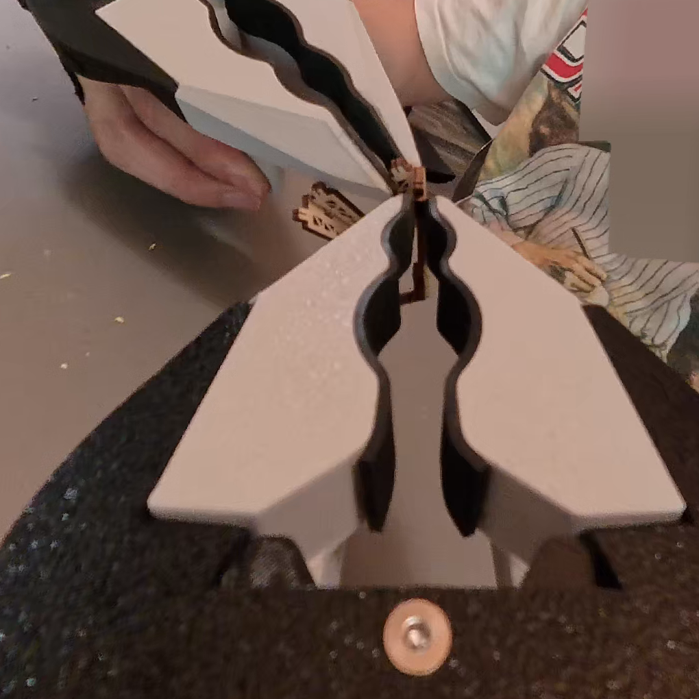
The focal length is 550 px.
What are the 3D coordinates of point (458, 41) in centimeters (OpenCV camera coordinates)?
(8.6, -24.5, 38.8)

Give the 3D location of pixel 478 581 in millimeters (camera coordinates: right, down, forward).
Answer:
(46, 75, 199)

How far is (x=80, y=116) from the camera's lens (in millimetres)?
245

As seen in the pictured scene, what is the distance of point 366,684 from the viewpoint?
0.173 ft

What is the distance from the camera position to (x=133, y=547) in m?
0.07

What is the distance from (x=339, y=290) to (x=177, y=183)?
0.440 feet

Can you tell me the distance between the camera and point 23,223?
195 mm

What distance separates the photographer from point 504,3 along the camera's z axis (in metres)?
0.37

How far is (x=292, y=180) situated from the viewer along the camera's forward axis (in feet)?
0.99

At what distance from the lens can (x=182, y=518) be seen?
7.1cm

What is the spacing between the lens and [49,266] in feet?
0.62

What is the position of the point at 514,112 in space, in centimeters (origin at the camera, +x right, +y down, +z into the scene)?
(12.8, -18.5, 38.4)

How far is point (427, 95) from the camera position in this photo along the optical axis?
1.392 feet
